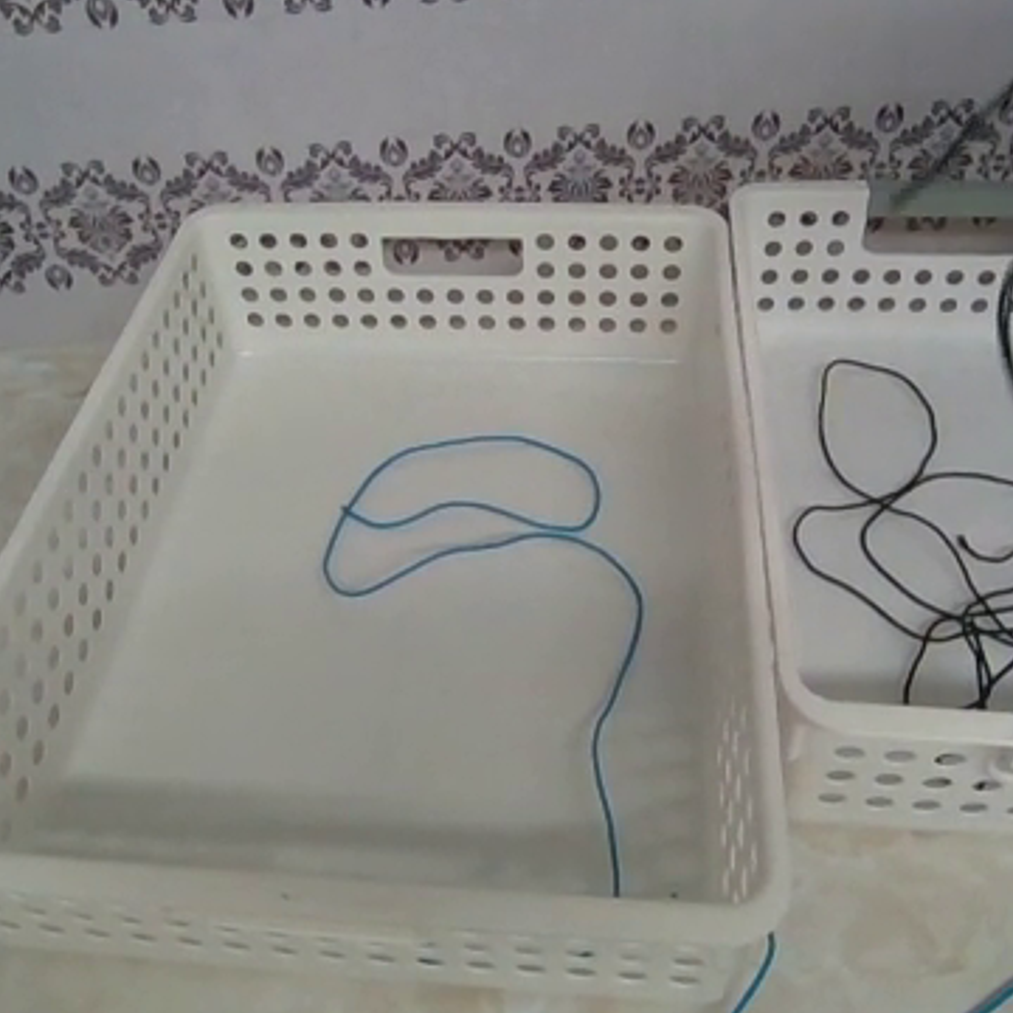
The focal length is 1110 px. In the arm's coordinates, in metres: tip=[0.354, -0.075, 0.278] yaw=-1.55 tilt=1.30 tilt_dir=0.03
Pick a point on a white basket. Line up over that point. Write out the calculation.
White basket: at (184, 755)
Where the gripper would land: below the picture
Gap right in the picture ≈ -0.120 m
Gap up in the picture ≈ 0.184 m
Picture right, in the arm's axes = (cos(yaw), sin(yaw)) = (cos(-1.55), sin(-1.55)) = (0.021, -1.000)
Picture up, in the arm's axes = (-sin(yaw), cos(yaw)) = (1.000, 0.021)
Move = gap right × picture right + gap up × picture up = -0.120 × (0.021, -1.000) + 0.184 × (1.000, 0.021) = (0.181, 0.124) m
Target = tip + move = (0.354, -0.075) + (0.181, 0.124) = (0.535, 0.049) m
Distance to move = √(0.181² + 0.124²) = 0.219 m
Lined up to begin with (within 0.02 m)? 0.219 ≥ 0.02, so no
